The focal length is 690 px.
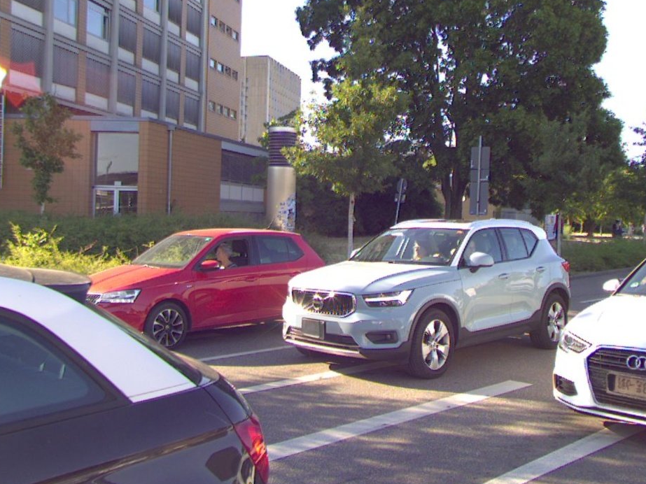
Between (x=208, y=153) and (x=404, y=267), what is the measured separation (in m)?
25.2

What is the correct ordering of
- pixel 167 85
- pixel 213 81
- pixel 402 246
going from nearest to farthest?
pixel 402 246
pixel 167 85
pixel 213 81

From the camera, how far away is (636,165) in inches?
1324

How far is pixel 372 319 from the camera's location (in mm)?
6905

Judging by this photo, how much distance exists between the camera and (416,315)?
699 cm

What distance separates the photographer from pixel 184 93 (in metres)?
55.4

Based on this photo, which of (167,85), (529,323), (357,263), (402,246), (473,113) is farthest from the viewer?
(167,85)

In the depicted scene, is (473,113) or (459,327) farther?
(473,113)

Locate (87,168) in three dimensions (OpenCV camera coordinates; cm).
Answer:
(-943, -281, 2725)

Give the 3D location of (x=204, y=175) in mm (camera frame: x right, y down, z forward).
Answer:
(-5389, -2927, 31178)

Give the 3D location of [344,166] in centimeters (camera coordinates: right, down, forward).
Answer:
(47, -160, 1544)

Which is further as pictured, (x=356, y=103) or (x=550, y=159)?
(x=550, y=159)

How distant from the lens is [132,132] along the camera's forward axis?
28285 mm

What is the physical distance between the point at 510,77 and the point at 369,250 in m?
26.8

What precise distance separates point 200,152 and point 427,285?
24.9 m

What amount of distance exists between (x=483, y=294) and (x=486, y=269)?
29 cm

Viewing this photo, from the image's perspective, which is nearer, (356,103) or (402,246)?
(402,246)

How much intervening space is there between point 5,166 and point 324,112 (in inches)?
709

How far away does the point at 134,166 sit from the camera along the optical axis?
31051mm

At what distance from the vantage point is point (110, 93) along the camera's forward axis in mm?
44962

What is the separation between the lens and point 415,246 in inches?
366

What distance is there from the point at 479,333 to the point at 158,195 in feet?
71.4

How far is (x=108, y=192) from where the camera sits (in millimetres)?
28866
